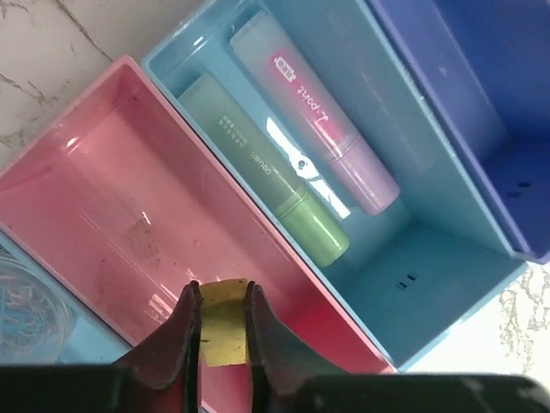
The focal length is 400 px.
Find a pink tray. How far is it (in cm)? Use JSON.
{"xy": [102, 193], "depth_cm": 20.7}
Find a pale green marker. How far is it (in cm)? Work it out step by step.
Pixel: (265, 173)
Opposite edges: (192, 85), (338, 257)
Span in pixels = √((338 - 192)² + (257 - 85)²) = 226 px
Real span ≈ 11.6 cm
Depth = focal length · real span / span in pixels = 400 · 11.6 / 226 = 20.5 cm
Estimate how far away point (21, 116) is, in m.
0.195
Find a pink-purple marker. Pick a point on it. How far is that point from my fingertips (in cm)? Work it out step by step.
Where the fingertips would meet: pixel (226, 293), depth ≈ 14.9 cm
Pink-purple marker: pixel (317, 117), depth ≈ 19.7 cm
Ahead = object depth - fingertip depth = 19.7 - 14.9 = 4.8 cm
Right of the fingertips ≈ 4.4 cm
Down from the fingertips ≈ -8.2 cm
Total distance = √(ahead² + right² + down²) = √(4.8² + 4.4² + (-8.2)²) = 10.5 cm
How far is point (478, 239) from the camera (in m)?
0.189
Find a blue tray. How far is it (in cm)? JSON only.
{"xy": [409, 263], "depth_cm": 21.9}
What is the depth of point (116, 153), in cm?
20.3
